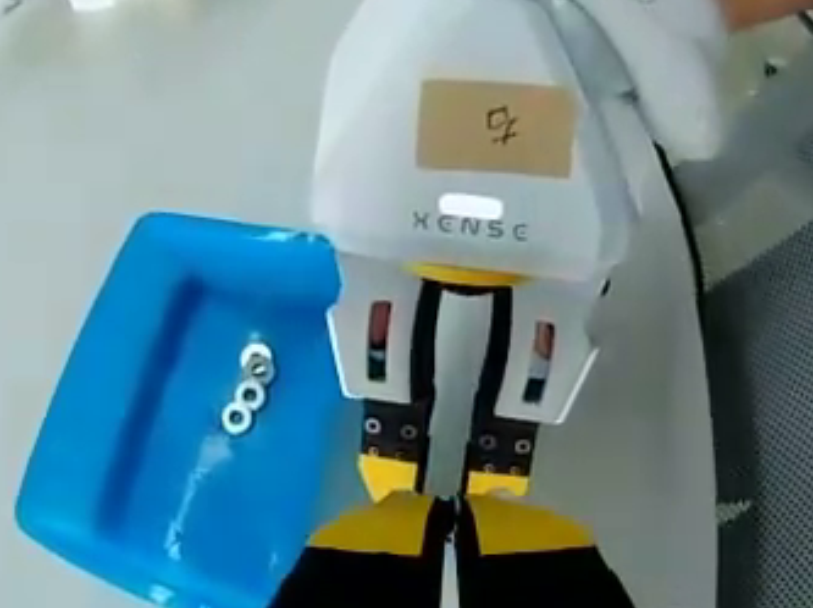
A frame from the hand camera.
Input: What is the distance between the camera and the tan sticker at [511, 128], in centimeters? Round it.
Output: about 8 centimeters
